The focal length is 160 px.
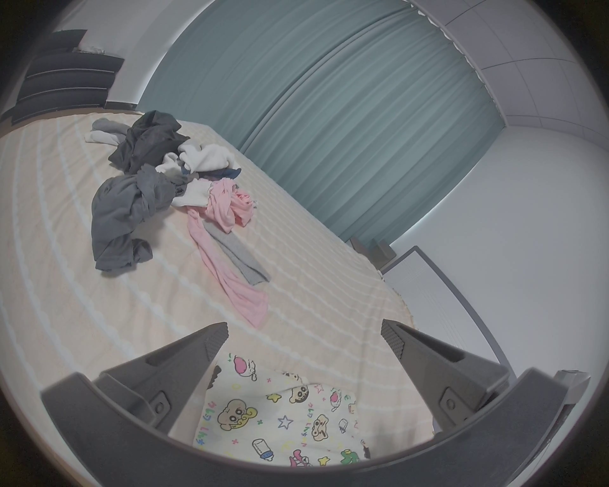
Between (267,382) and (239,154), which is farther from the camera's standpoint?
(239,154)

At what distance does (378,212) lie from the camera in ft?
5.07

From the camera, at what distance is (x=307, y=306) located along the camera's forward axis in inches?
18.52

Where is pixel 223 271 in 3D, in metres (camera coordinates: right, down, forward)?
(-0.172, 0.059, 0.327)

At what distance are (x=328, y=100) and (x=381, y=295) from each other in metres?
1.50

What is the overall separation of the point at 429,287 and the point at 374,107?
1.49 metres

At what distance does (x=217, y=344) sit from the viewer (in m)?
0.08

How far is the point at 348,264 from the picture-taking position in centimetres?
97.1

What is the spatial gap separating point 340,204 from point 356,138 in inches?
23.95

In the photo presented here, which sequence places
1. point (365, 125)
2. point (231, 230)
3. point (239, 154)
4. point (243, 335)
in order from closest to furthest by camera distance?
point (243, 335) → point (231, 230) → point (239, 154) → point (365, 125)

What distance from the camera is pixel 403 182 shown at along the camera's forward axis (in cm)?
135.3

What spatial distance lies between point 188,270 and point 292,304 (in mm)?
273

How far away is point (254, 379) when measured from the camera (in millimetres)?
198

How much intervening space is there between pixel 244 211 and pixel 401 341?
49.9cm

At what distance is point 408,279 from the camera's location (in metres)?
1.18

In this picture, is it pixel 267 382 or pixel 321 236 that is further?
pixel 321 236

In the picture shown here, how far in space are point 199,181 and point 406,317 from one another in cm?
112.9

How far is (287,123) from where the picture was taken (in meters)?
1.19

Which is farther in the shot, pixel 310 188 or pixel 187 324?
pixel 310 188

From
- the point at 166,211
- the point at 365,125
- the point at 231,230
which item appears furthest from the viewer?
the point at 365,125

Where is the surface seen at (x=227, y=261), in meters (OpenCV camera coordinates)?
(-0.181, 0.042, 0.371)

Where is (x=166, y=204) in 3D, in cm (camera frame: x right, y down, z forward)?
(-29.2, -8.2, 28.1)
